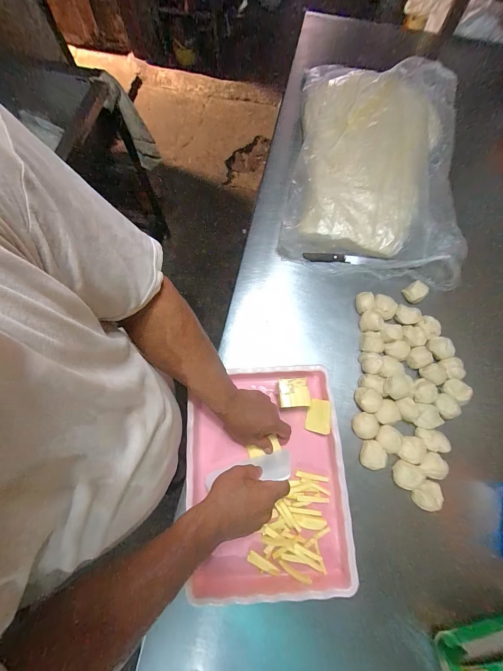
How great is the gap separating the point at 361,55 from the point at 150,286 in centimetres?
131.0

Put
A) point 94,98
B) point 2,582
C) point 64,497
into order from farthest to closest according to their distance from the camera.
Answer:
point 94,98 > point 64,497 > point 2,582

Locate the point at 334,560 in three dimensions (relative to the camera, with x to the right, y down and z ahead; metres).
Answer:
(0.143, 0.388, 0.465)

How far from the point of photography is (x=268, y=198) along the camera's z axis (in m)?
0.675

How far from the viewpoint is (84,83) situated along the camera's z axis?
0.786 m

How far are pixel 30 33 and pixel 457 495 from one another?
1420mm

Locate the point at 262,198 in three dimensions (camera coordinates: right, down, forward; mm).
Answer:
(27, -344, 676)

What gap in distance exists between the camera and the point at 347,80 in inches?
27.21

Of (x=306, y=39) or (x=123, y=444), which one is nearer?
(x=123, y=444)

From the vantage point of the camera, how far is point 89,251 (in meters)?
0.216

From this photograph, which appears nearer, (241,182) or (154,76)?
(241,182)

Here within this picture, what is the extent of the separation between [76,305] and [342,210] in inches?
22.69

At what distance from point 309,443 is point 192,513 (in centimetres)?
25.1

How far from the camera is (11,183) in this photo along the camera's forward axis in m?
0.151

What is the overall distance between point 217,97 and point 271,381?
2248 mm

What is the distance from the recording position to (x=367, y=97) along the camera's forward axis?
26.61 inches

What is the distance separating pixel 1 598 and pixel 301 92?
1090 millimetres

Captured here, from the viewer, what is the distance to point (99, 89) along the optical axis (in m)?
0.807

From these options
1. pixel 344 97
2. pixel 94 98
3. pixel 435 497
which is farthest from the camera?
pixel 94 98

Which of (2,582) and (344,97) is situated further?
(344,97)

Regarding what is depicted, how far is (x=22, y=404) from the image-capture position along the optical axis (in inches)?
5.97

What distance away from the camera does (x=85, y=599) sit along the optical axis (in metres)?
0.271

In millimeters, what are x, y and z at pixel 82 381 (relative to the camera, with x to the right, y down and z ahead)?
(-124, 34, 198)
